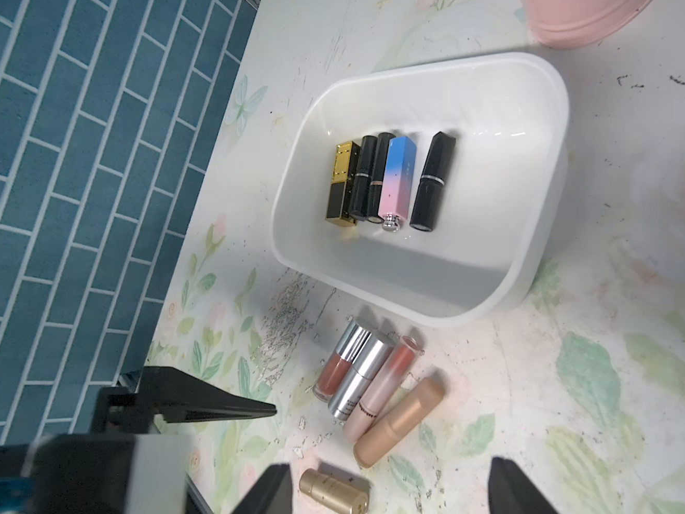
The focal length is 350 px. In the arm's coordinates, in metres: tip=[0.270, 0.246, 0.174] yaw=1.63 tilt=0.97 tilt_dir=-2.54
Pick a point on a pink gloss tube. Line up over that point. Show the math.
Pink gloss tube: at (384, 384)
Spot straight below the gripper: (541, 435)
Offset right in the picture ≈ -0.111 m
Offset up in the picture ≈ 0.031 m
Picture right, in the arm's axes = (cos(yaw), sin(yaw)) = (cos(1.63), sin(1.63)) = (-0.059, 0.998)
Picture up, in the arm's axes = (-sin(yaw), cos(yaw)) = (-0.998, -0.059)
Move = offset right × picture right + offset up × picture up = -0.111 × (-0.059, 0.998) + 0.031 × (-0.998, -0.059) = (-0.024, -0.113) m
New position = tip + move = (0.270, 0.246) + (-0.024, -0.113) = (0.246, 0.133) m
Distance to move = √((-0.024)² + (-0.113)²) = 0.116 m
Lined up before the move (within 0.02 m)? 0.116 ≥ 0.02, so no
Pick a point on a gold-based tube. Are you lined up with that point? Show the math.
Gold-based tube: at (329, 490)
Spot straight below the gripper: (541, 435)
Offset right in the picture ≈ -0.168 m
Offset up in the picture ≈ -0.047 m
Picture right, in the arm's axes = (cos(yaw), sin(yaw)) = (cos(1.63), sin(1.63)) = (-0.059, 0.998)
Picture up, in the arm's axes = (-sin(yaw), cos(yaw)) = (-0.998, -0.059)
Move = offset right × picture right + offset up × picture up = -0.168 × (-0.059, 0.998) + (-0.047) × (-0.998, -0.059) = (0.057, -0.165) m
New position = tip + move = (0.270, 0.246) + (0.057, -0.165) = (0.327, 0.081) m
Distance to move = √(0.057² + (-0.165)²) = 0.175 m
Lined up (within 0.02 m)? 0.175 ≥ 0.02, so no
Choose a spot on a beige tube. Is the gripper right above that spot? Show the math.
Beige tube: at (401, 419)
Spot straight below the gripper: (541, 435)
Offset right in the picture ≈ -0.095 m
Offset up in the picture ≈ 0.007 m
Picture right, in the arm's axes = (cos(yaw), sin(yaw)) = (cos(1.63), sin(1.63)) = (-0.059, 0.998)
Picture up, in the arm's axes = (-sin(yaw), cos(yaw)) = (-0.998, -0.059)
Move = offset right × picture right + offset up × picture up = -0.095 × (-0.059, 0.998) + 0.007 × (-0.998, -0.059) = (-0.001, -0.095) m
New position = tip + move = (0.270, 0.246) + (-0.001, -0.095) = (0.269, 0.151) m
Distance to move = √((-0.001)² + (-0.095)²) = 0.095 m
Lined up (within 0.02 m)? 0.095 ≥ 0.02, so no
